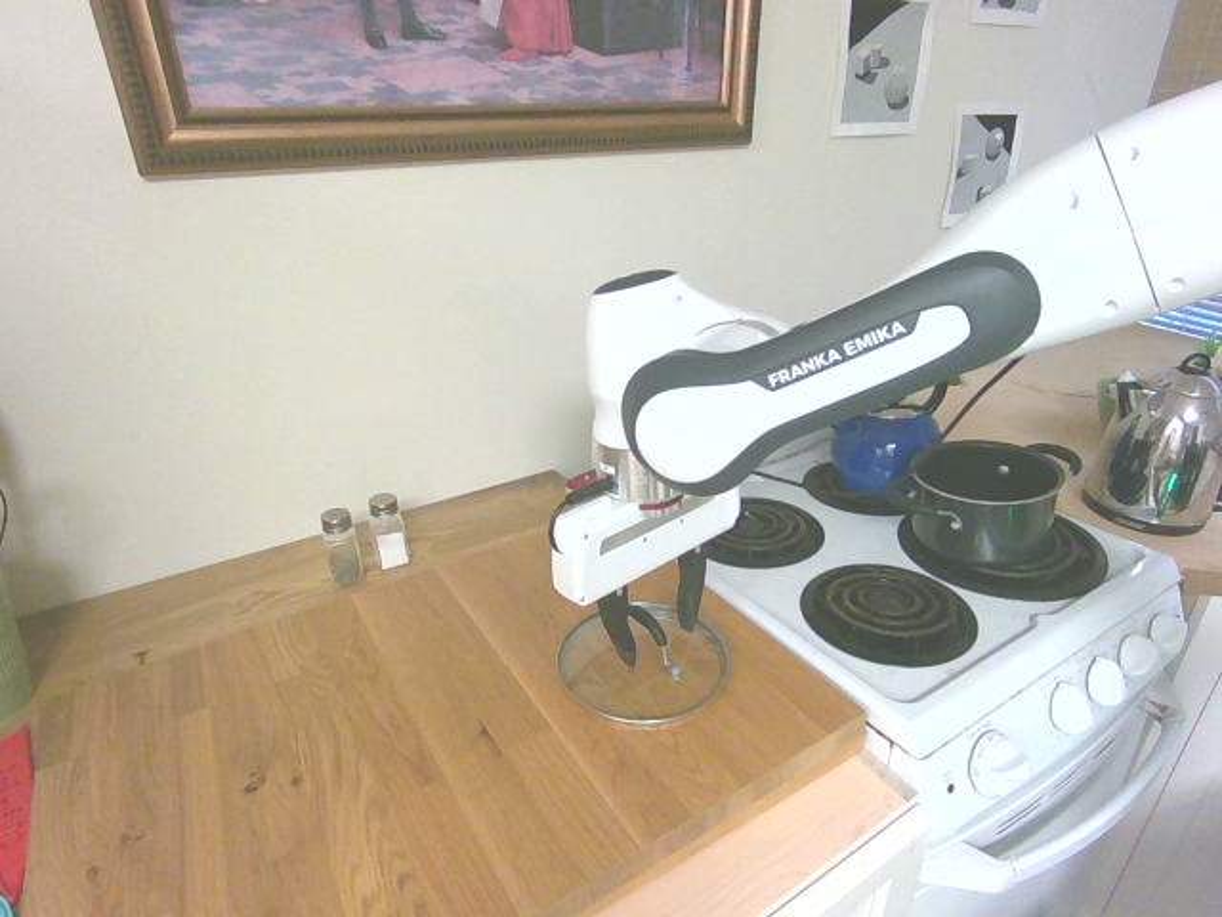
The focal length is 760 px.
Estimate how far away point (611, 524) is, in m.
0.626
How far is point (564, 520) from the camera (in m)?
0.612
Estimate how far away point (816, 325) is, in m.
0.446
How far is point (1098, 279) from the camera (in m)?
0.408
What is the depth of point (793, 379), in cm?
45.2
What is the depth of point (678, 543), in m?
0.686
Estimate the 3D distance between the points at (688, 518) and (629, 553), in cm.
7.1
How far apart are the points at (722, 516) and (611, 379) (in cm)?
20.0
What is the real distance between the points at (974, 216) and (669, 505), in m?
0.316
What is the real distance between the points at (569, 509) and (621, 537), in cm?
5.8
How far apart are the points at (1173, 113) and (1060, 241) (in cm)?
8.0
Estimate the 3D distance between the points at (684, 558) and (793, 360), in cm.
31.6
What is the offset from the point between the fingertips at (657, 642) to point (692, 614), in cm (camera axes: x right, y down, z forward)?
3.4, -2.6, 0.9
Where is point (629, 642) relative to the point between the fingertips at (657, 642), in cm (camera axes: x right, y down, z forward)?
-2.9, -1.1, -4.4
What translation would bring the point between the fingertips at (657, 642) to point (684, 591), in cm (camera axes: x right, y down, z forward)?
2.6, -4.8, 0.7
